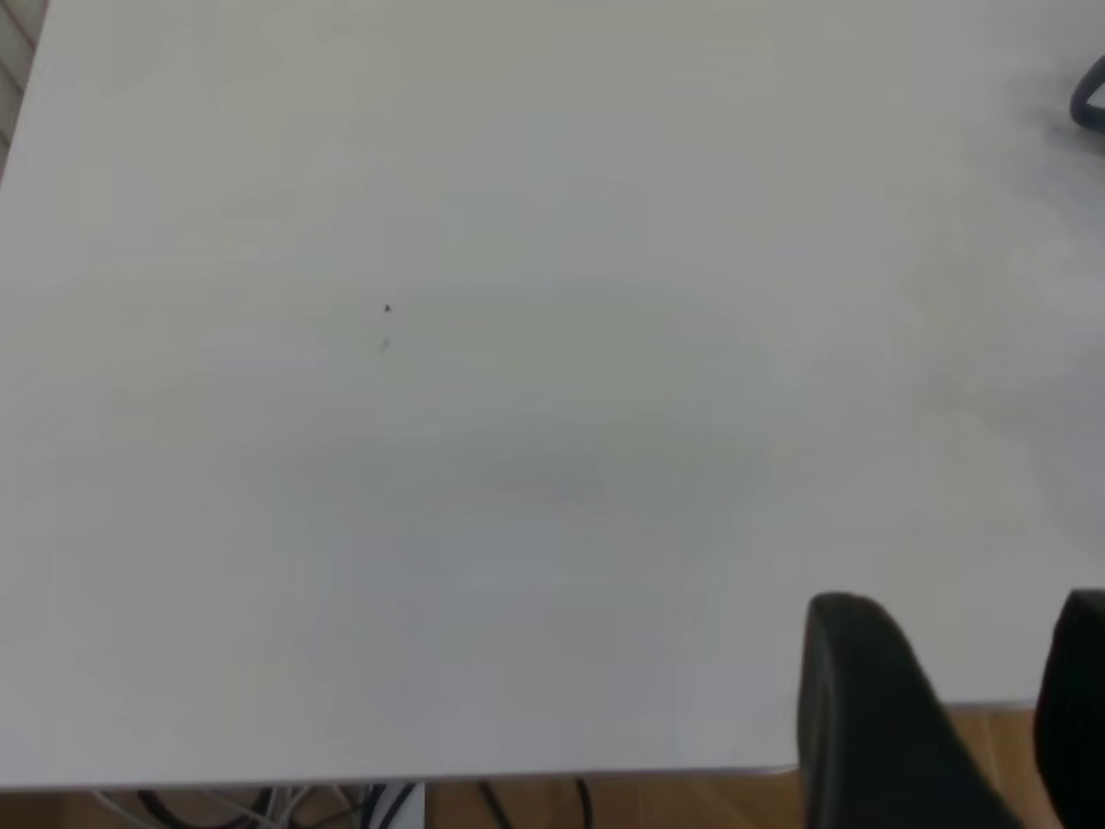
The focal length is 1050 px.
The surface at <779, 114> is 0 centimeters above the table.
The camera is 47 centimeters above the table.
